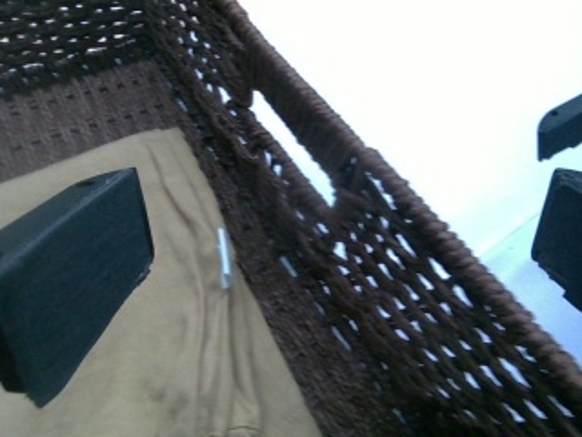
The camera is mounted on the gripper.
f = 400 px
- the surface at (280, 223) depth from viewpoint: 23 cm.
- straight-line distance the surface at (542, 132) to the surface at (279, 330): 16 cm.
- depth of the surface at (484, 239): 28 cm.
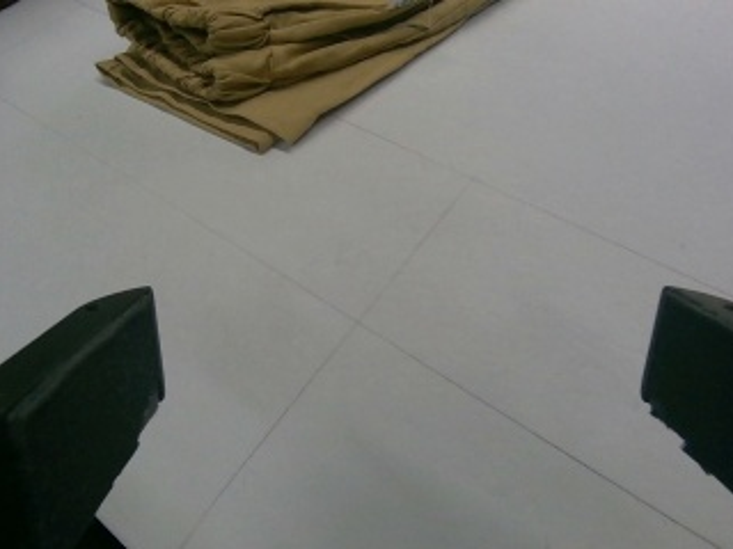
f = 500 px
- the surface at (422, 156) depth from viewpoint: 25 cm.
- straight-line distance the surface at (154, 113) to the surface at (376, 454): 22 cm.
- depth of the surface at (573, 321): 20 cm.
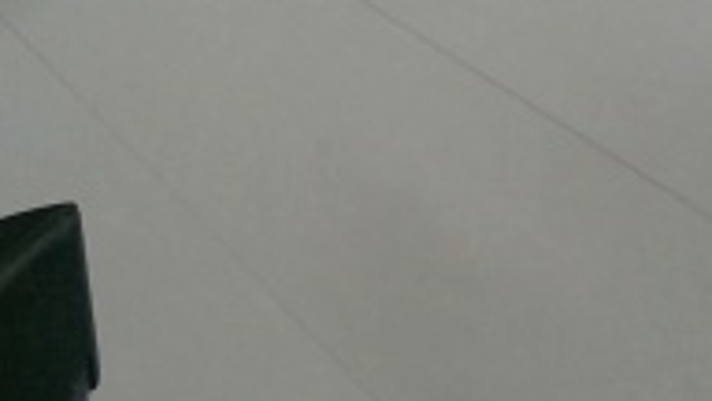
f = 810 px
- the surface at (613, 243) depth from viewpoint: 21 cm.
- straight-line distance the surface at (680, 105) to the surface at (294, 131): 12 cm.
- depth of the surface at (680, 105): 22 cm.
